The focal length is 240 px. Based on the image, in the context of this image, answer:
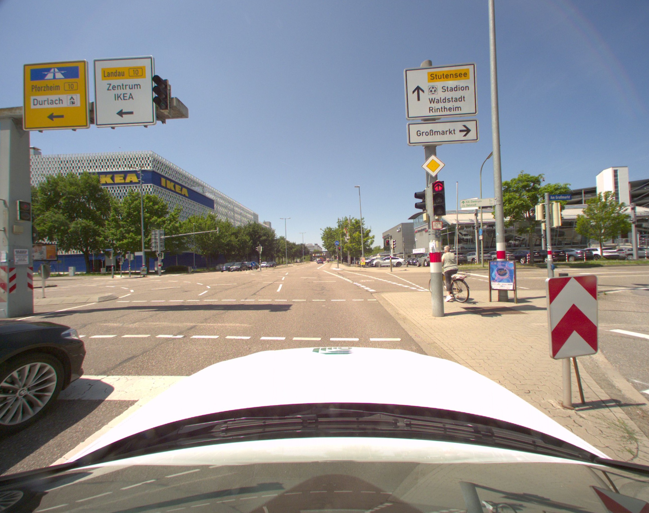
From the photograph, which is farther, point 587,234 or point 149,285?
point 587,234

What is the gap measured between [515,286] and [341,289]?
24.7ft

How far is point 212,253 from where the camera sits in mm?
57425

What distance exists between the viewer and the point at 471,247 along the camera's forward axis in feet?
140

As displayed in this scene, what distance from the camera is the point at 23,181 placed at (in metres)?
7.10

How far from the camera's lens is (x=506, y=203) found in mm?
19815

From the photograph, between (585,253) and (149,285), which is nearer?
(149,285)

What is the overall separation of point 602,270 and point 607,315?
1500 centimetres

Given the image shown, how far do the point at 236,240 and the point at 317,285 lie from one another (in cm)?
5231

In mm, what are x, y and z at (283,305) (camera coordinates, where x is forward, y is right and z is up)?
(7635, -1448, -1557)

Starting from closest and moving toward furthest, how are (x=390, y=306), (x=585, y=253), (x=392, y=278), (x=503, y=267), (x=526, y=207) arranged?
(x=390, y=306) < (x=392, y=278) < (x=526, y=207) < (x=503, y=267) < (x=585, y=253)

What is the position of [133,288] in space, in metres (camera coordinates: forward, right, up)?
(14.83, -11.96, -2.03)

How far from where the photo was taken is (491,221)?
41.9m

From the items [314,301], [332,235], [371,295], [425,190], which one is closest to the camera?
[425,190]

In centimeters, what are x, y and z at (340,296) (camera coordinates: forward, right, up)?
(901, 41, -154)

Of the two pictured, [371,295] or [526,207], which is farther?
[526,207]

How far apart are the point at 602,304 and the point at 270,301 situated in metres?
9.61

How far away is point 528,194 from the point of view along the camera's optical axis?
63.1 feet

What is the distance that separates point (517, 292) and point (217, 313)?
1013cm

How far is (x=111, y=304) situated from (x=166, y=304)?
201cm

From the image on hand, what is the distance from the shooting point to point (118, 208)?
146ft

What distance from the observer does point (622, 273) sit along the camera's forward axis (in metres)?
14.0

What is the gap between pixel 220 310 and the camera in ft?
22.8
